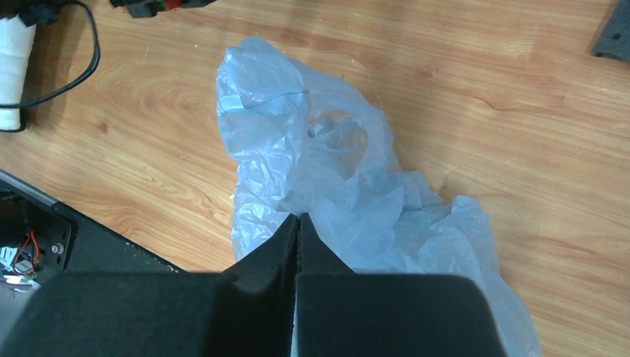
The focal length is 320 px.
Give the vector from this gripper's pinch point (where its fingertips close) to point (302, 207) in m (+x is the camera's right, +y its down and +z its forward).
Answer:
(0.002, -0.006, -0.002)

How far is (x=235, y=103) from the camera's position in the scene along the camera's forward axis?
11.7 cm

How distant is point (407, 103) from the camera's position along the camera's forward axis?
26.7cm

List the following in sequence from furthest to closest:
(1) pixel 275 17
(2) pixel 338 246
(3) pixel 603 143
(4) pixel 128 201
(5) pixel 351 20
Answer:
(4) pixel 128 201
(1) pixel 275 17
(5) pixel 351 20
(3) pixel 603 143
(2) pixel 338 246

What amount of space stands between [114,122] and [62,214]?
0.150 meters

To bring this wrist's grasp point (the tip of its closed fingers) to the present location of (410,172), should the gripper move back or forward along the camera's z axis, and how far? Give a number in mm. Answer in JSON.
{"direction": "forward", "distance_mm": 111}

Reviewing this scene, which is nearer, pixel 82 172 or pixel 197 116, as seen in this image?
pixel 197 116

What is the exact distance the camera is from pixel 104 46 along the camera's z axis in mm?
383

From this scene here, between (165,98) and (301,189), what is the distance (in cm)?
27.8

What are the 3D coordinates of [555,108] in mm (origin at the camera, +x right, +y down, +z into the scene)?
(178, -50, 232)

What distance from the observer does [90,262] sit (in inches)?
15.70

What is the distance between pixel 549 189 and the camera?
0.234m

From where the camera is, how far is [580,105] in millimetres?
226

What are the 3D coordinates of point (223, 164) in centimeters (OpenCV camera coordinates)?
(-9.2, -1.2, 33.0)

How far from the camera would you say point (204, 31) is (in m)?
0.334

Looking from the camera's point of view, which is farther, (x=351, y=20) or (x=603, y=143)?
(x=351, y=20)

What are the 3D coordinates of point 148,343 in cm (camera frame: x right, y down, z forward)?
(-1.5, 1.5, 2.9)

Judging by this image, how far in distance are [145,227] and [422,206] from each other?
0.305m

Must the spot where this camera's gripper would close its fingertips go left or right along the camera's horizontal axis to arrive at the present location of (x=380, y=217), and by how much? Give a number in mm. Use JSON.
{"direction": "right", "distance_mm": 51}

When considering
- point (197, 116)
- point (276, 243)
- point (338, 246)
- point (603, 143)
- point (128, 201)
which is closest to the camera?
point (276, 243)

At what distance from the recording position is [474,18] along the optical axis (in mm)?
248

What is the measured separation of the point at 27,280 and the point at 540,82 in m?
0.639

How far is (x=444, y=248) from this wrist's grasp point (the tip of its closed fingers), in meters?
0.124

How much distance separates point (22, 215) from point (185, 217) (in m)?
0.249

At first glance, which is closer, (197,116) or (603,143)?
(603,143)

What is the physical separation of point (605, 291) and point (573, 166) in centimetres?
9.1

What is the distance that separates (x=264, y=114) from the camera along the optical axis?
0.122 m
